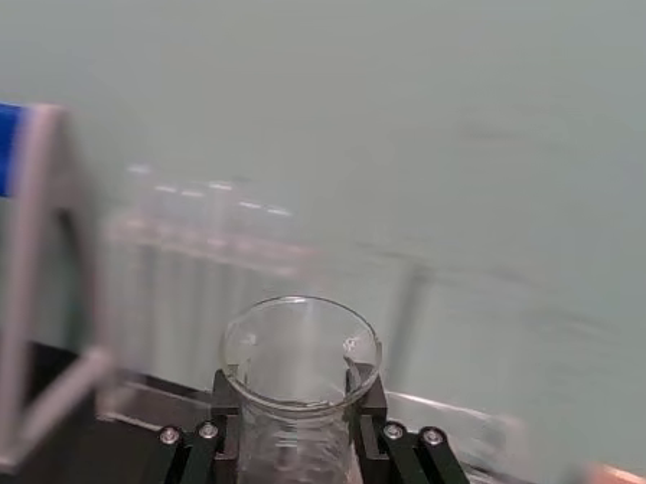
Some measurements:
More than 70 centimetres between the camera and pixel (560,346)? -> nope
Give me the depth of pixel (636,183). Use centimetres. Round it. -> 41 centimetres
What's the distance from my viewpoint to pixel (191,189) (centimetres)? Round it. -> 43 centimetres
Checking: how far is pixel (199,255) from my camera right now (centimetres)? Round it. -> 43 centimetres
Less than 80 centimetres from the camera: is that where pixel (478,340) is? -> yep
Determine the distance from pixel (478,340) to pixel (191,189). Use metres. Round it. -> 0.26 metres
